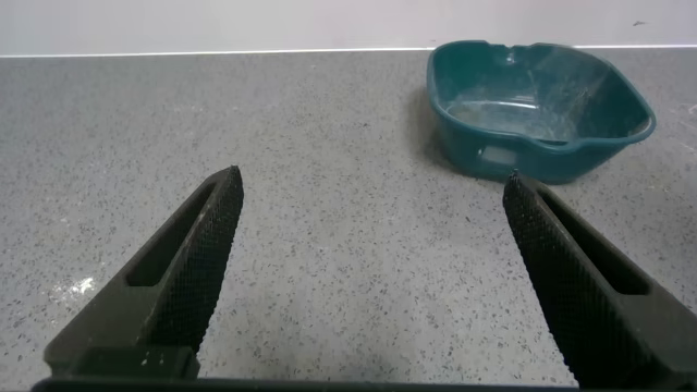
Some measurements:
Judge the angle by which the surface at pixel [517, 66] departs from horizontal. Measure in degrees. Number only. 67
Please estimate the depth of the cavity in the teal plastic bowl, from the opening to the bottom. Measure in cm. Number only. 7.4
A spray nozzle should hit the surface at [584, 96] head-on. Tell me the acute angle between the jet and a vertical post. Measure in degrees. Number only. 76
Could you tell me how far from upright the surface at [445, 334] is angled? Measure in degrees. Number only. 90
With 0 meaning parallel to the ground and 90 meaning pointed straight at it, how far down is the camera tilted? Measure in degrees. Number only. 47
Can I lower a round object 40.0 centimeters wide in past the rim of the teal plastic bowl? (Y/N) N
